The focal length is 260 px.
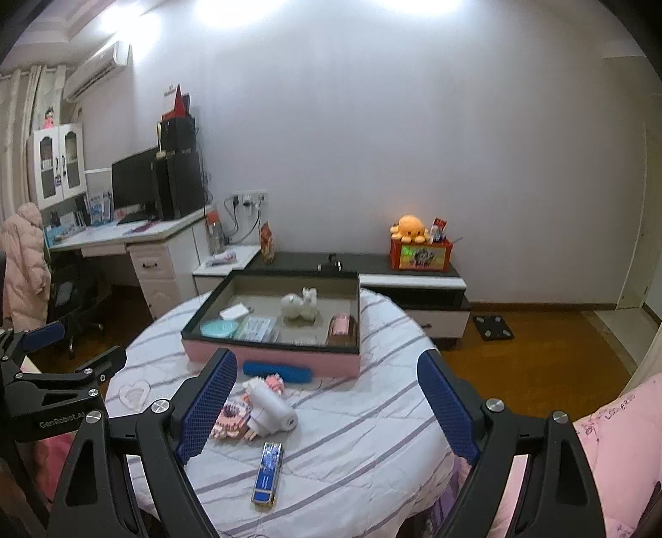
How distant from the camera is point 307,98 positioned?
4.047ft

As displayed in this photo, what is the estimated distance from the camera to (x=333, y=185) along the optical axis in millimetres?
1438

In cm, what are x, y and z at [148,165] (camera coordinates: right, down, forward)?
(-113.4, -66.7, 126.6)

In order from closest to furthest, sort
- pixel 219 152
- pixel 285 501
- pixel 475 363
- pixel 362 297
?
pixel 285 501
pixel 362 297
pixel 475 363
pixel 219 152

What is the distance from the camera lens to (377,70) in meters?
1.13

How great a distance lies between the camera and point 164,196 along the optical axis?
117.5cm

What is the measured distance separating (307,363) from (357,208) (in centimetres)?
124.6

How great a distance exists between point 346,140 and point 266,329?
1.24 metres

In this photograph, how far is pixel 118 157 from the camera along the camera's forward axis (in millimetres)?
1397

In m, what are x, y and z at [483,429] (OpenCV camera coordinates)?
(0.049, 0.050, 0.062)

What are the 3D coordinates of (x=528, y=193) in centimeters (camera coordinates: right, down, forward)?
(129.3, -51.5, 130.6)

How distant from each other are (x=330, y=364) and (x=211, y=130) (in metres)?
1.56

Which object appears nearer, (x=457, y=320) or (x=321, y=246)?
(x=457, y=320)

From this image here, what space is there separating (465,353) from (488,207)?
2.928ft

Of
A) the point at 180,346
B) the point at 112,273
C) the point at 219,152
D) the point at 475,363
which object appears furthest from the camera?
the point at 112,273

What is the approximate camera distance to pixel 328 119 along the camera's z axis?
1282 millimetres

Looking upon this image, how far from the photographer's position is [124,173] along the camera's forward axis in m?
1.29

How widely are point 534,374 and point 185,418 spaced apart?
167.0 cm

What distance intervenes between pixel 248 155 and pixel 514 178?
163.5 centimetres

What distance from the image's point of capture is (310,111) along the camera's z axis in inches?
49.85

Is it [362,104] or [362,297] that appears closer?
[362,297]

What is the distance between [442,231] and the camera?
1.44 meters

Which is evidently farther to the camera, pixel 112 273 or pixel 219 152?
pixel 112 273
